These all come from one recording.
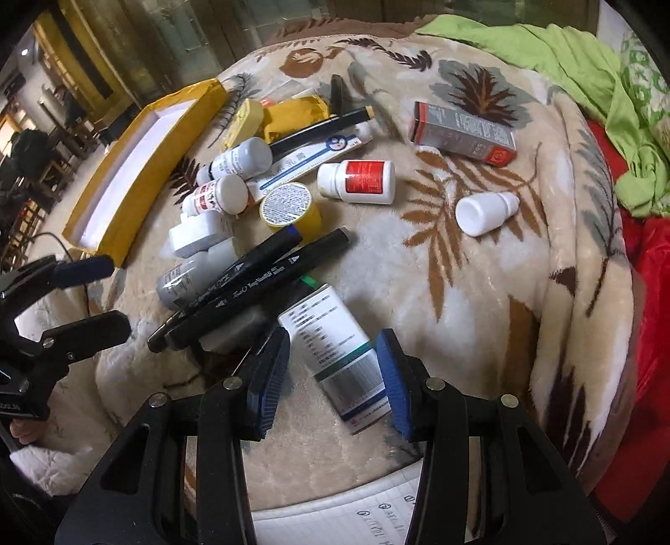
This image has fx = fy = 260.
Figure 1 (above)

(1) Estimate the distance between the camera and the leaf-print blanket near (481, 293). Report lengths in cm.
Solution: 15.4cm
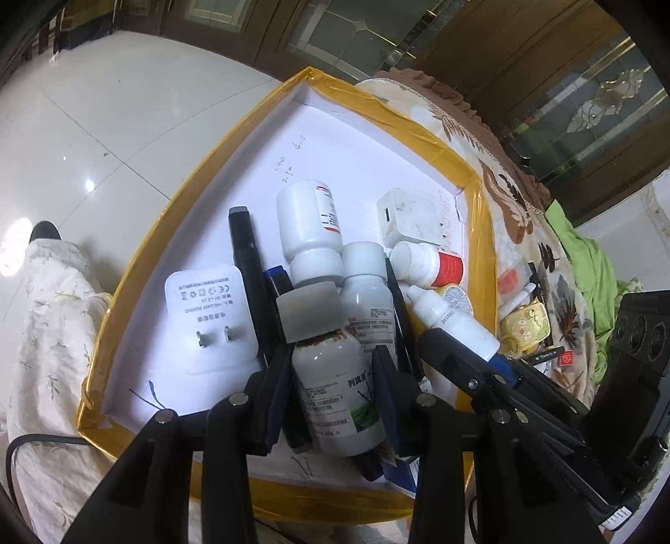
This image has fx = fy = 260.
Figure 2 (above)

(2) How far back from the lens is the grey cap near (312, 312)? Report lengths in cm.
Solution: 10.8cm
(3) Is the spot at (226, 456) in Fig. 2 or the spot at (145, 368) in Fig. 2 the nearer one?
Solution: The spot at (226, 456) in Fig. 2
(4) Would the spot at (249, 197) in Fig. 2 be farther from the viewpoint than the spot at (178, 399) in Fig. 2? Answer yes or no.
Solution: Yes
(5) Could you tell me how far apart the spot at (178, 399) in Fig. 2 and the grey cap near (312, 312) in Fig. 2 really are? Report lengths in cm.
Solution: 8.7cm
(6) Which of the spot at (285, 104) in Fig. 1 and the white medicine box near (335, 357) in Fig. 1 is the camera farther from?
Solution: The spot at (285, 104) in Fig. 1
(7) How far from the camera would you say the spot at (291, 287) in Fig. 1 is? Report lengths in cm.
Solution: 18.3cm
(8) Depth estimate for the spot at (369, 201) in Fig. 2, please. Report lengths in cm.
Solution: 20.8cm
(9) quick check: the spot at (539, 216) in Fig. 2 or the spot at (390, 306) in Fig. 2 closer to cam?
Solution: The spot at (390, 306) in Fig. 2
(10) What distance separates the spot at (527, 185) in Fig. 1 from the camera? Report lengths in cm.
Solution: 15.7cm
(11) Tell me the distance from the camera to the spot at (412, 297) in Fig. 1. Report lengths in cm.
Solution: 16.5cm
